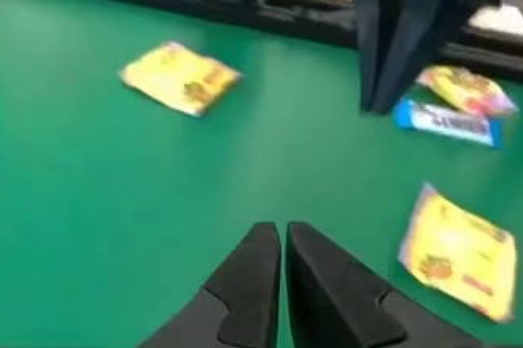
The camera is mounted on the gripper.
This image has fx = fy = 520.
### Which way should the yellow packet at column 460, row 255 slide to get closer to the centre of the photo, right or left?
Left.

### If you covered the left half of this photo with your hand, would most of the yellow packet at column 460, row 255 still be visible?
Yes.

